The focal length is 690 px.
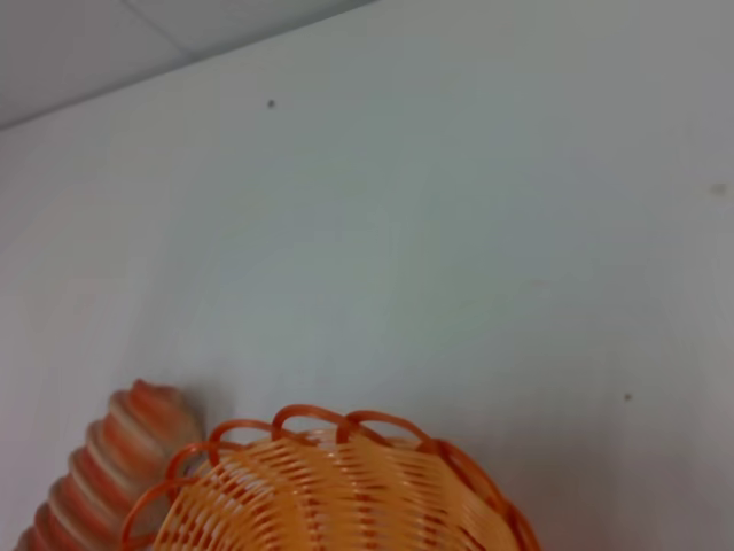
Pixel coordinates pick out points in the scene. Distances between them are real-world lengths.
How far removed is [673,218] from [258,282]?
220 millimetres

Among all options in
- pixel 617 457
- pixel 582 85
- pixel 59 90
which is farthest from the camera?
pixel 59 90

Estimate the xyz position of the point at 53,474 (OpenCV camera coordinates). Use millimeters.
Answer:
(-202, 124, 440)

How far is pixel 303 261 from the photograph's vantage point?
37.1 cm

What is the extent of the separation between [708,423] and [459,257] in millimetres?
122

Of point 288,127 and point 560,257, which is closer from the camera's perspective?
point 560,257

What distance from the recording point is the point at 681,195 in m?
0.254

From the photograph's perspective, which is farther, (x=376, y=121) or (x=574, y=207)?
(x=376, y=121)

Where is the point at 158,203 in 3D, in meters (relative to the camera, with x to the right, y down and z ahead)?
(-0.152, -0.052, 0.492)

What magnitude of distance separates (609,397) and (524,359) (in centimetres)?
3.6

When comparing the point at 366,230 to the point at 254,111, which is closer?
the point at 366,230

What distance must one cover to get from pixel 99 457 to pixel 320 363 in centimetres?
12.0

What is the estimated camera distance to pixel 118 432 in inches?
13.76

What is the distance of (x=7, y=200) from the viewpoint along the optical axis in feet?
2.213

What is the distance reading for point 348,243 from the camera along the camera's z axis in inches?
13.95

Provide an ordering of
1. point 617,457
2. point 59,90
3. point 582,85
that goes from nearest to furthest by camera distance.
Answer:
point 617,457 → point 582,85 → point 59,90

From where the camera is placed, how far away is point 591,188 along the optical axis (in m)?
0.279

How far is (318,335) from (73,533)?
0.151 meters

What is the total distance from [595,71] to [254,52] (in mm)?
270

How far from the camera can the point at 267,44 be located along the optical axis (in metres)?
0.483

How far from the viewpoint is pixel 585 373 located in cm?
24.9

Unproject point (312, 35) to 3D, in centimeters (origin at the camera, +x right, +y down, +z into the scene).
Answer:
(-4.0, -15.7, 45.2)

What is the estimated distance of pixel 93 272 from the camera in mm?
510
